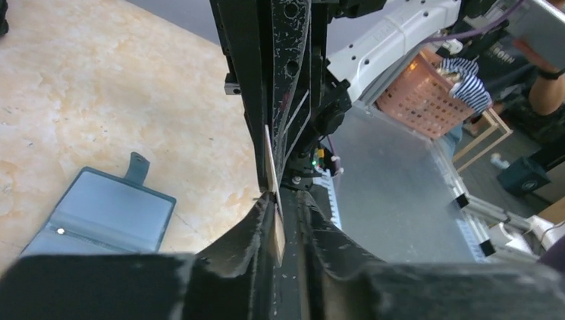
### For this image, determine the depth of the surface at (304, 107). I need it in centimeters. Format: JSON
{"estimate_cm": 25.1}

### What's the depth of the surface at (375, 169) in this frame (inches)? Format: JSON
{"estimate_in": 26.7}

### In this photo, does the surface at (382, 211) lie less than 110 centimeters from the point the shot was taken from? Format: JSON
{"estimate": true}

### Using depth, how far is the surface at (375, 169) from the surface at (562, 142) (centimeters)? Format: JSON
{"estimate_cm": 450.7}

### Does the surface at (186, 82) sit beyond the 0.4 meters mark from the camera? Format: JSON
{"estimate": true}

